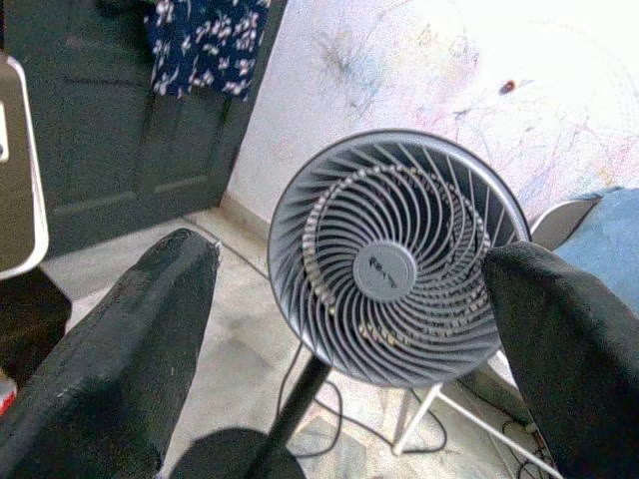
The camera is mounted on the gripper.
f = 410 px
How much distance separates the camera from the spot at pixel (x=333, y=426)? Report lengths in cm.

About 99.4 cm.

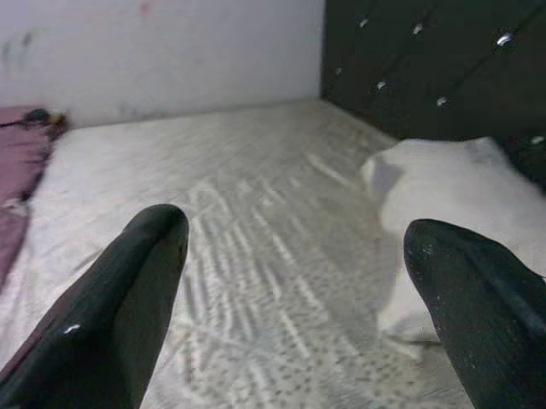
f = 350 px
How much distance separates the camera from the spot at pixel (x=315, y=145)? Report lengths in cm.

About 113.7 cm.

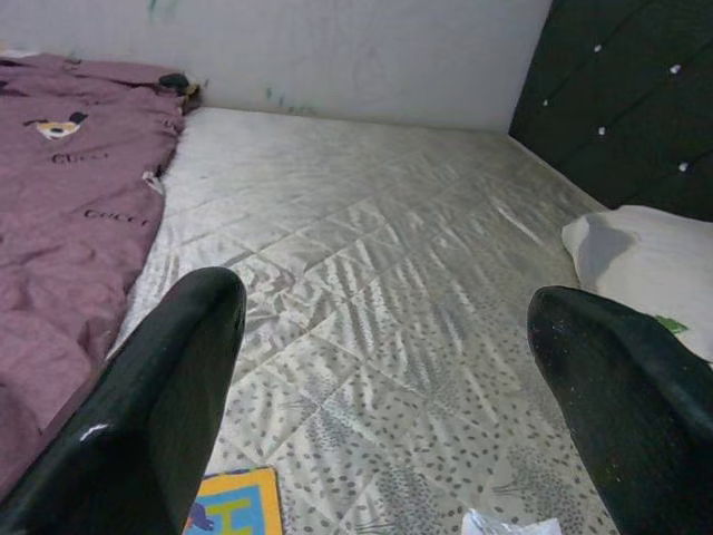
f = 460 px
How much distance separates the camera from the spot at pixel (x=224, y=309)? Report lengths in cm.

About 8.8 cm.

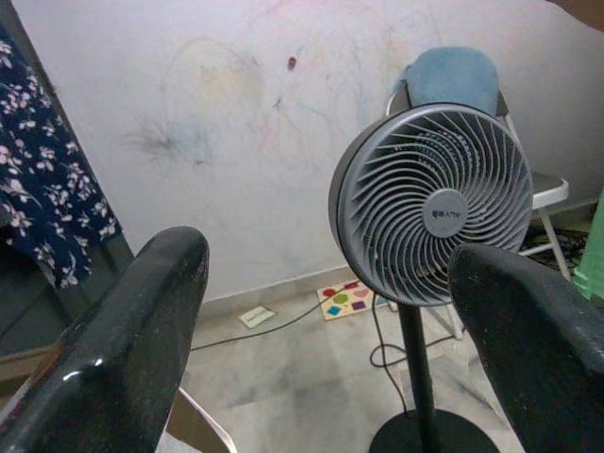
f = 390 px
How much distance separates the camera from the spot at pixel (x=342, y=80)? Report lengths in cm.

About 125.3 cm.

